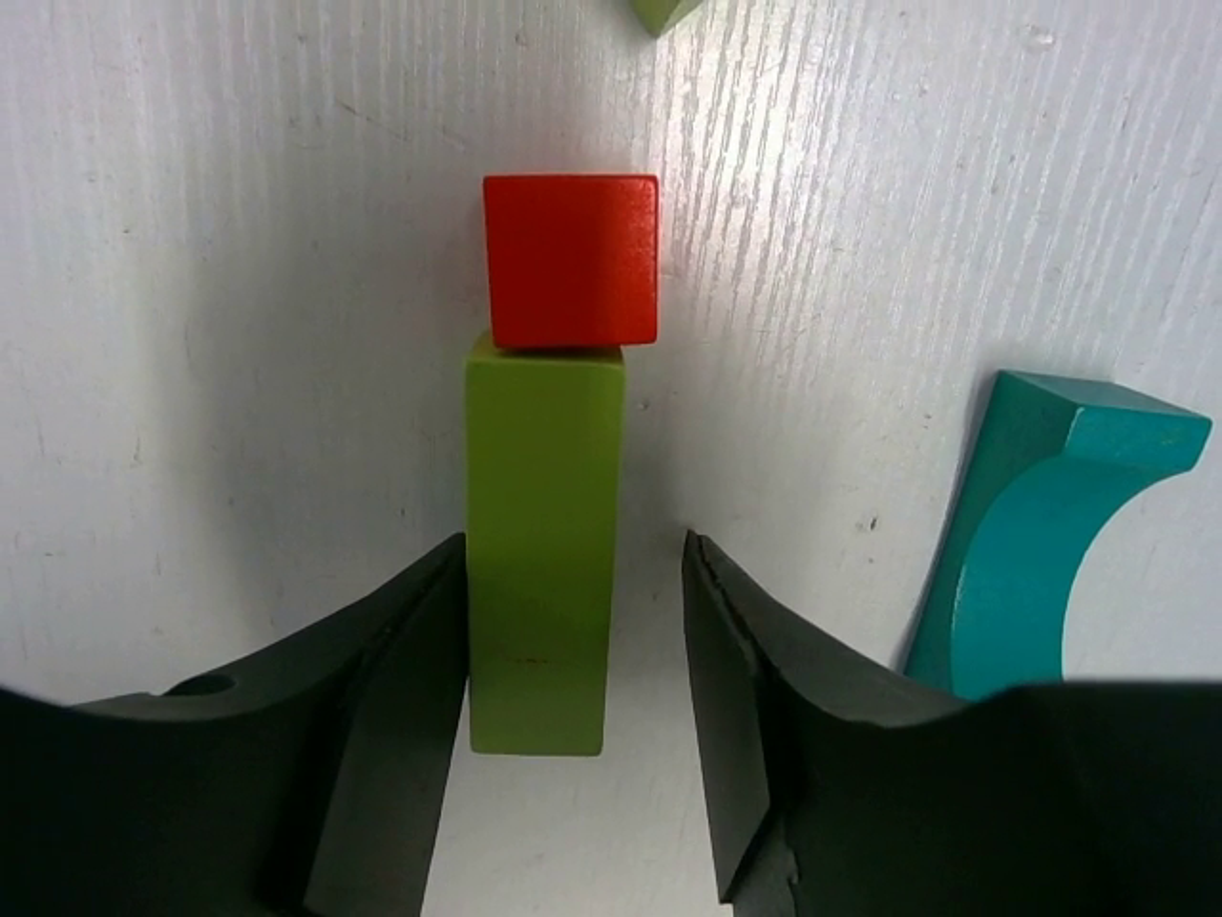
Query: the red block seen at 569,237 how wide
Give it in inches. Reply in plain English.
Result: It measures about 1.0 inches.
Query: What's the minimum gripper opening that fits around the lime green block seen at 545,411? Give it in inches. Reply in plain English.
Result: Something like 0.9 inches.
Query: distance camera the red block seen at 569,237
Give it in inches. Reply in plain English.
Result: The depth is 4.2 inches.
